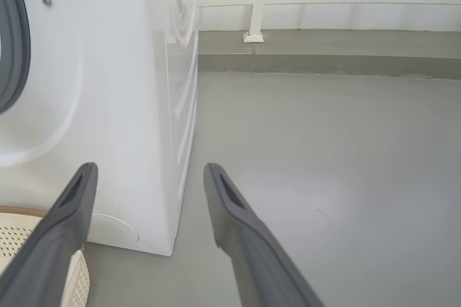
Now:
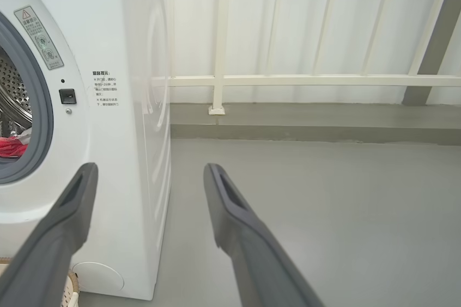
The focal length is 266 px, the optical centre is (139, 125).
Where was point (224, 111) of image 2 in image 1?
[262, 38]
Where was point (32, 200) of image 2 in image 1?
[20, 139]
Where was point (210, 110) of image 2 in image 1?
[245, 37]
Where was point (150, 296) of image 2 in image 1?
[168, 252]
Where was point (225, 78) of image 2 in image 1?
out of view
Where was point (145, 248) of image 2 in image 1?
[165, 201]
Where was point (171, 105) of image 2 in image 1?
[199, 32]
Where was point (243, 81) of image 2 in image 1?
out of view
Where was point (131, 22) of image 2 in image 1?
out of view
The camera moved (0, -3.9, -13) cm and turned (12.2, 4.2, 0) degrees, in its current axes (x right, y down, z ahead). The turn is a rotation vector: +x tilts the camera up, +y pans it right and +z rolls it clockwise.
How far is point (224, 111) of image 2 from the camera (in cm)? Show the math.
In image 1: (262, 38)
Lens distortion: small
Corrected for the turn = (262, 38) rotated by (-12.2, -4.2, 0) degrees = (234, 99)
Shift in y = 99 - 111 = -12 px
Pixels from centre = 99 - 125 = -26 px
Depth = (focal length × move down - pixels from centre × move ahead) / shift = (266 × (-3.9) - (-26) × (-13)) / (-12) = (-1037.4 - 338) / (-12) = -1375.4 / (-12) = 114.6 cm
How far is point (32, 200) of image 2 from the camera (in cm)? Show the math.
In image 1: (20, 139)
Lens distortion: small
Corrected for the turn = (20, 139) rotated by (-12.2, -4.2, 0) degrees = (-9, 199)
Shift in x = -9 - 32 = -41 px
Pixels from centre = -9 - 139 = -148 px
Depth = (focal length × move right - pixels from centre × move ahead) / shift = (266 × 0 - (-148) × (-13)) / (-41) = (0 - 1924) / (-41) = -1924 / (-41) = 46.9 cm
